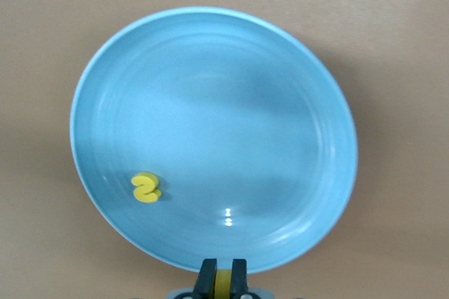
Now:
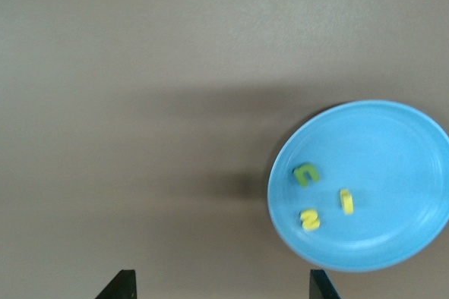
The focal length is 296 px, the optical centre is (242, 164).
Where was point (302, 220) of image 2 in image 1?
[134, 188]
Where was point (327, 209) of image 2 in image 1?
[168, 178]
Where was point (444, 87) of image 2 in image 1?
[363, 26]
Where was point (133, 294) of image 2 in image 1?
on the gripper
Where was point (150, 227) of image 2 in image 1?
out of view
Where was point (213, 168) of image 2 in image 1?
[7, 77]
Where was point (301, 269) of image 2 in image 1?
[135, 250]
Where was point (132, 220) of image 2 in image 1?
out of view
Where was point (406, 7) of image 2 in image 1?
out of view
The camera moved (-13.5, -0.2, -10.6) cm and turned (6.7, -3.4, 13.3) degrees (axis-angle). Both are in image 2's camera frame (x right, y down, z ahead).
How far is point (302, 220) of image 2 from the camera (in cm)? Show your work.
In image 1: (134, 188)
Lens distortion: small
With the camera's turn undone = (134, 188) rotated by (-6.7, 3.4, -13.3) degrees = (164, 245)
Parallax in x = 164 − 302 = -138 px
Pixels from centre = 164 − 242 = -78 px
Depth = (focal length × move right − pixels from centre × move ahead) / parallax = (296 × (-13.5) − (-78) × (-10.6)) / (-138) = (-3996 − 826.8) / (-138) = -4822.8 / (-138) = 34.9 cm
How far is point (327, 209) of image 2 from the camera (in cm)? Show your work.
In image 1: (168, 178)
Lens distortion: small
With the camera's turn undone = (168, 178) rotated by (-6.7, 3.4, -13.3) degrees = (194, 227)
Parallax in x = 194 − 327 = -133 px
Pixels from centre = 194 − 242 = -48 px
Depth = (focal length × move right − pixels from centre × move ahead) / parallax = (296 × (-13.5) − (-48) × (-10.6)) / (-133) = (-3996 − 508.8) / (-133) = -4504.8 / (-133) = 33.9 cm
